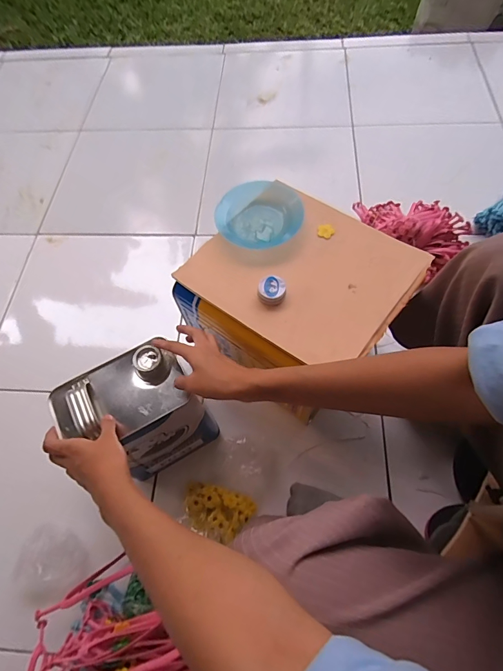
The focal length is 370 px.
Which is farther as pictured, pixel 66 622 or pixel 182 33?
pixel 182 33

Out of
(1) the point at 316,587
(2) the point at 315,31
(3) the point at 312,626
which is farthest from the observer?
(2) the point at 315,31

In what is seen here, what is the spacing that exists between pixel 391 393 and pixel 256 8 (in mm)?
2007

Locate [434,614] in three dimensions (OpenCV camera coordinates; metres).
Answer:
(0.145, 0.221, 0.292)

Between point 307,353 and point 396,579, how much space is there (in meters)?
0.245

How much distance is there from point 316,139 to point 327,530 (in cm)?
102.7

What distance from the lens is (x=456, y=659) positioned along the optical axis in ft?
0.907

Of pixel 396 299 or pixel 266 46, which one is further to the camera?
pixel 266 46

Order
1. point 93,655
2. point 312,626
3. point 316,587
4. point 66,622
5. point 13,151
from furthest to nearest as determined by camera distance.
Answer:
1. point 13,151
2. point 66,622
3. point 93,655
4. point 316,587
5. point 312,626

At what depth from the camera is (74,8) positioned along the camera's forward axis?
1.713 meters

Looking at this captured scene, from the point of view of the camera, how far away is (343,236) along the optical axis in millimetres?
533

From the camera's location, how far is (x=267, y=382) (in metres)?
0.378

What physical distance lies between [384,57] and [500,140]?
449mm

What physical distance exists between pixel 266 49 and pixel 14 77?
759 millimetres

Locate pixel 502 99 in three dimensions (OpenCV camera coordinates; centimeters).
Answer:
(82.7, -77.6, 121.4)

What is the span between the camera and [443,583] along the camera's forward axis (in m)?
0.316

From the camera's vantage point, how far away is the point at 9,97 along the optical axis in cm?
108.7

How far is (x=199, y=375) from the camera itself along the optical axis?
1.316 feet

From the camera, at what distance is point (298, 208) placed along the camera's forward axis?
1.777ft

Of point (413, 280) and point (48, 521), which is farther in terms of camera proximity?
point (48, 521)

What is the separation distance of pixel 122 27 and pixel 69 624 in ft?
7.102

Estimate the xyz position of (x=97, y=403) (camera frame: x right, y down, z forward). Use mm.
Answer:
(-201, 89, 482)

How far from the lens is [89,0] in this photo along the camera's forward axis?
1734mm
